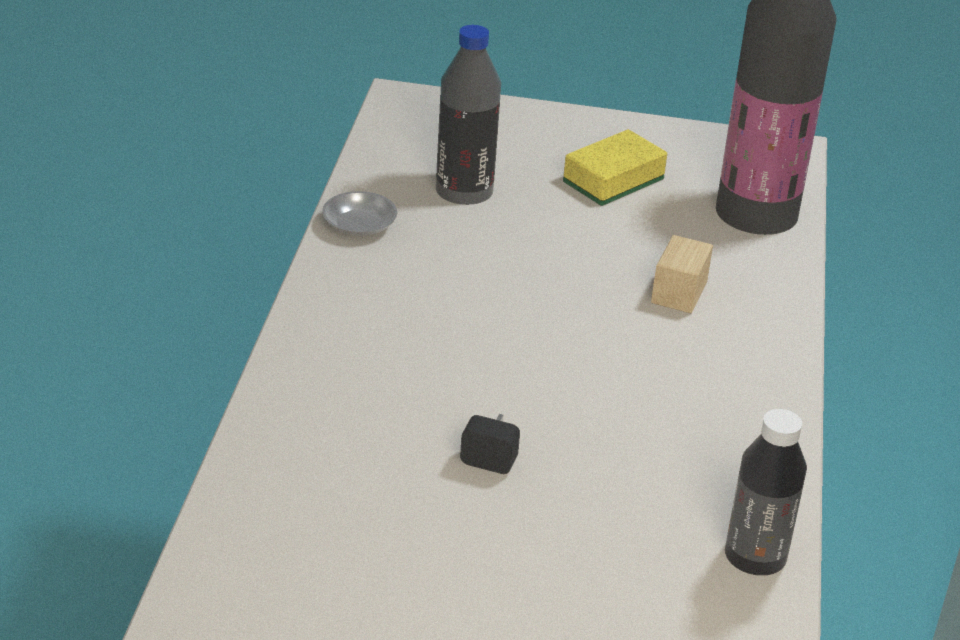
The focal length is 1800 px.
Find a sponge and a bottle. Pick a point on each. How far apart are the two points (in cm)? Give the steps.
Sponge: at (614, 167), depth ≈ 189.7 cm
Bottle: at (767, 496), depth ≈ 141.0 cm
Offset across the image ≈ 31.1 cm
Depth offset = 189.7 - 141.0 = 48.7 cm
Distance = sqrt(offset across the image^2 + depth offset^2) = sqrt(31.1^2 + 48.7^2) = 57.8 cm
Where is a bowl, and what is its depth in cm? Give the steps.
Location: (359, 213)
Edge pixels: (323, 213), (396, 213)
Apparent size = 396 - 323 = 73 px
Physical size ≈ 7.5 cm
Distance from the camera = focal length * physical size / apparent size = 1800 * 7.5 / 73 = 184.9 cm
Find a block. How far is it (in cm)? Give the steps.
Location: (681, 274)
Edge pixels: (673, 308), (690, 239)
Apparent size = sqrt((690 - 673)^2 + (308 - 239)^2) = 71 px
Physical size ≈ 7.2 cm
Distance from the camera = focal length * physical size / apparent size = 1800 * 7.2 / 71 = 182.5 cm
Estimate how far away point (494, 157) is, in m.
1.875
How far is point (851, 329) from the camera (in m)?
3.120
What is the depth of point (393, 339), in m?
1.689
